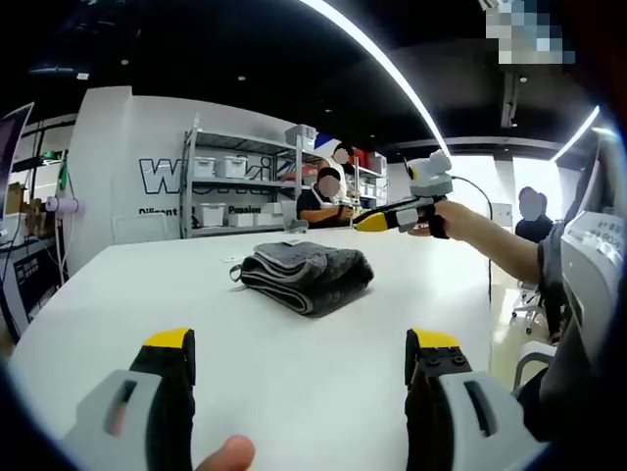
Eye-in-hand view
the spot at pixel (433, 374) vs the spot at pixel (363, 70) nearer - the spot at pixel (433, 374)
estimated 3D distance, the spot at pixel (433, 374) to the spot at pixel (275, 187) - 3.48 m
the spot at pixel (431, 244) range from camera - 0.85 m
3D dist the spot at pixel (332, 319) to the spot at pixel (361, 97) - 3.94 m
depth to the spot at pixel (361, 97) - 3.03 m
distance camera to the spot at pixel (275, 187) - 3.37 m
